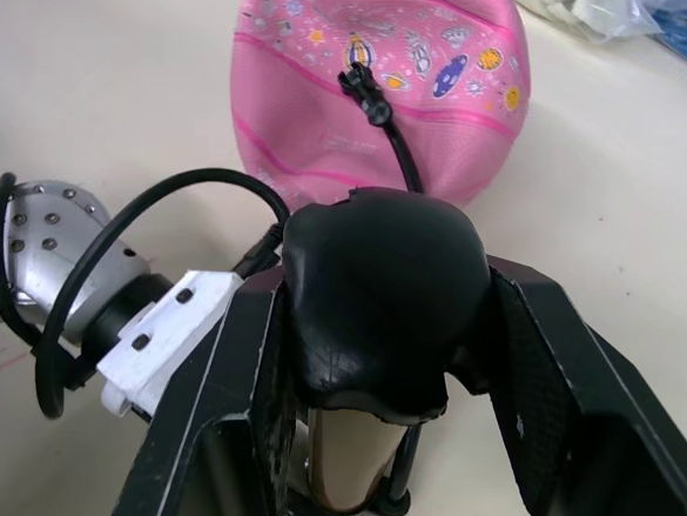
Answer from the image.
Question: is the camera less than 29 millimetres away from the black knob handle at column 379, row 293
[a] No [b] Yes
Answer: a

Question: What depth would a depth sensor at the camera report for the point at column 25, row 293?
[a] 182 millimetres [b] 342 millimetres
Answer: a

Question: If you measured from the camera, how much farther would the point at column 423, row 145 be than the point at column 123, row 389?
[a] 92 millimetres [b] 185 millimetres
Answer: a

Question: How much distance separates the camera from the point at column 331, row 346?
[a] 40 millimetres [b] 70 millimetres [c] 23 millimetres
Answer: b

